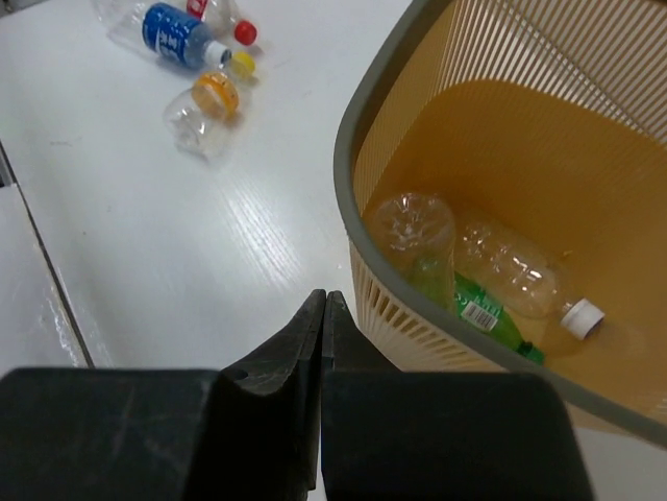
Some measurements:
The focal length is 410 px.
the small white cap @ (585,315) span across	2.9 cm.
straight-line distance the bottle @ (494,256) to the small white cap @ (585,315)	10.9 cm.
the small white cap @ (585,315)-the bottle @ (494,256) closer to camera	The small white cap.
